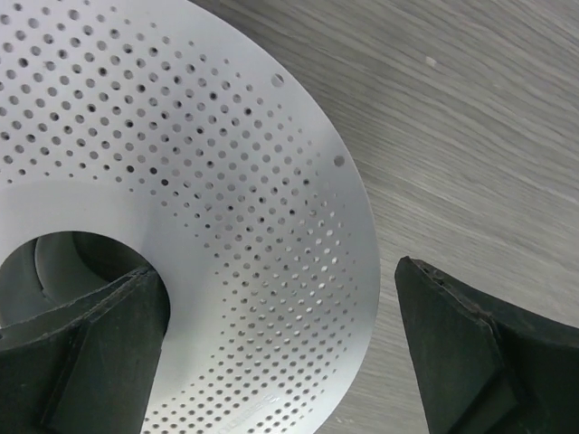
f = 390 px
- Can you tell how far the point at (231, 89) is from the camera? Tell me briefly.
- Close to 4.4 in.
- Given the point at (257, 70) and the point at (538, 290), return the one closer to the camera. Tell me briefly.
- Looks like the point at (257, 70).
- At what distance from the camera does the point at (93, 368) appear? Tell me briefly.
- I'd estimate 3.4 in.
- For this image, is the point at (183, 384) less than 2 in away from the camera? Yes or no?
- no
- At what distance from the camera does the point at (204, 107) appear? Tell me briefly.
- Roughly 4.4 in.
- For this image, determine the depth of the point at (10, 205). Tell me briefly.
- Somewhere near 4.5 in.
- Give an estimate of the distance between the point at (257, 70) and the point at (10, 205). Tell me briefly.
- Looks like 3.2 in.
